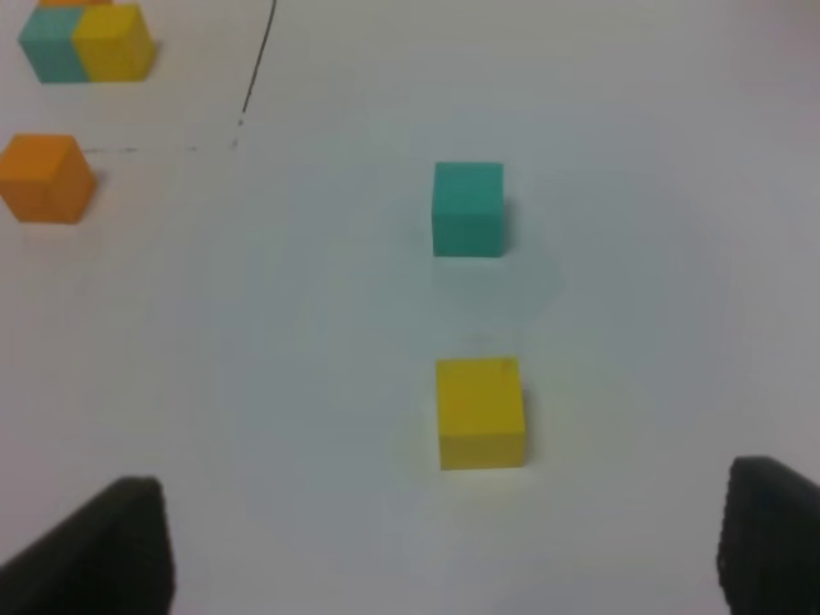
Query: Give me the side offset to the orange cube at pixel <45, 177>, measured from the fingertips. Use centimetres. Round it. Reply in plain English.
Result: Centering the tool tip on the orange cube at pixel <45, 177> calls for a sideways translation of 22cm left.
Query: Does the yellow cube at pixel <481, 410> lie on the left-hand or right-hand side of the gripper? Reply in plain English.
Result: From the hand's current position, the yellow cube at pixel <481, 410> is to the right.
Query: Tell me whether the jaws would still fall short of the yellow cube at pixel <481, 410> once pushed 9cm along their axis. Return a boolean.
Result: True
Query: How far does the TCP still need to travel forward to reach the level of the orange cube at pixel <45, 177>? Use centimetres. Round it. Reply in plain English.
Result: Counting only the direction the gripper points, the orange cube at pixel <45, 177> is ahead of the jaw tips by 35cm.
